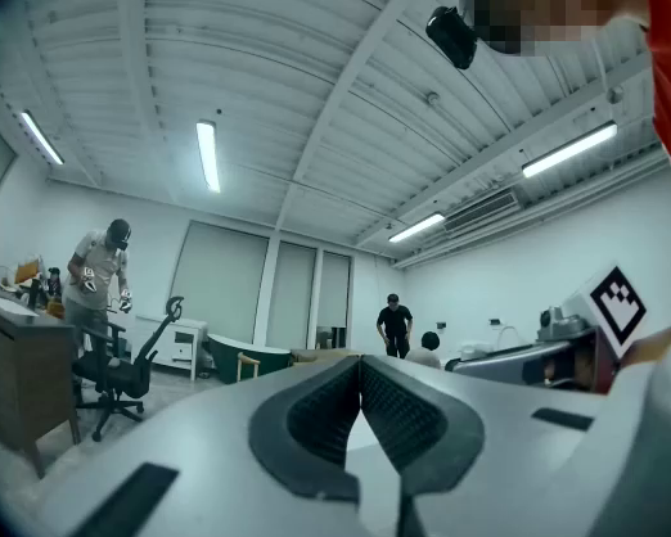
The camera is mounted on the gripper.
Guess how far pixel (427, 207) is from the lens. Pixel (427, 207) sits about 282.9 cm away.
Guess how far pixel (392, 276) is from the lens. Pixel (392, 276) sits about 467.0 cm away.
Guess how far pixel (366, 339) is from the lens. Pixel (366, 339) sits about 404.2 cm away.
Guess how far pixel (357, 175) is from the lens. Pixel (357, 175) sits about 237.8 cm away.
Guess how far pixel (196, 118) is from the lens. Pixel (196, 118) sits about 156.6 cm away.
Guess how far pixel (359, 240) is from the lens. Pixel (359, 240) sits about 396.0 cm away.
